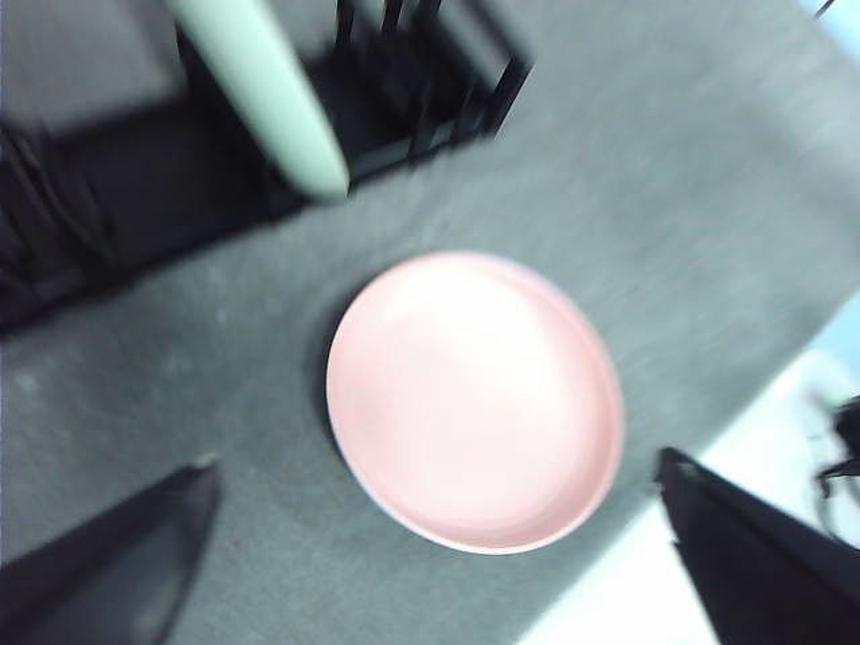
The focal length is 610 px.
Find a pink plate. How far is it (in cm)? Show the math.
Location: (473, 398)
Edge pixels: (384, 273), (565, 533)
Span in the image = √((565 − 384)² + (533 − 273)²) = 317 px
Physical span ≈ 20.3 cm
Distance from the camera = focal length × physical span / span in the image = 610 × 20.3 / 317 = 39.1 cm
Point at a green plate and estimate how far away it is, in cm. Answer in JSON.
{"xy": [268, 88], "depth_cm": 28.6}
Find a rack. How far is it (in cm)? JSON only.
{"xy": [136, 187], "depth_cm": 41.6}
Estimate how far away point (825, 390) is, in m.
0.524
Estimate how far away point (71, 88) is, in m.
0.438
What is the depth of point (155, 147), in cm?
43.1
